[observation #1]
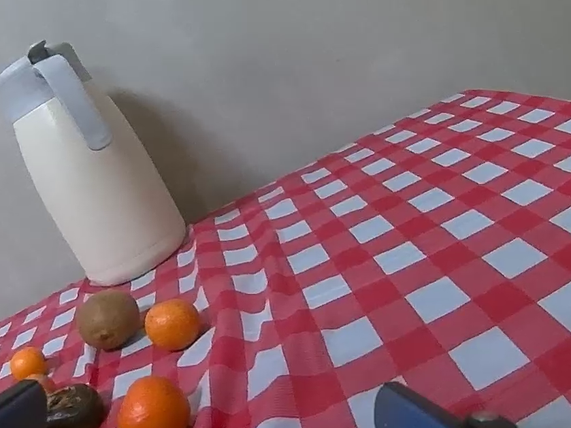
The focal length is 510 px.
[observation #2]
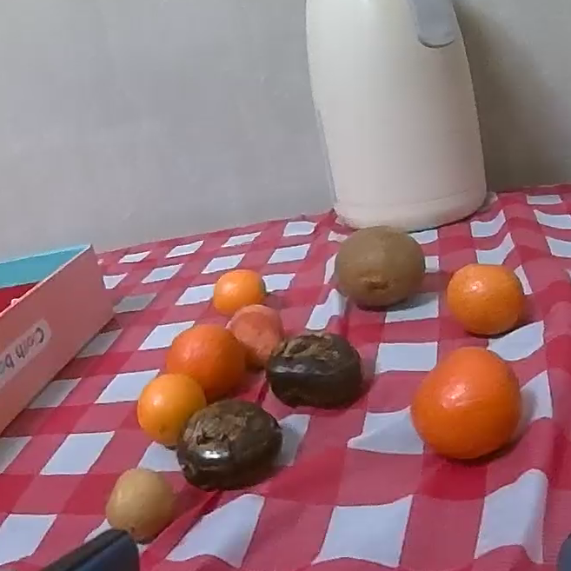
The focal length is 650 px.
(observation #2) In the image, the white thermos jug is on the right.
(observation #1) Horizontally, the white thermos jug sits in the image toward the left.
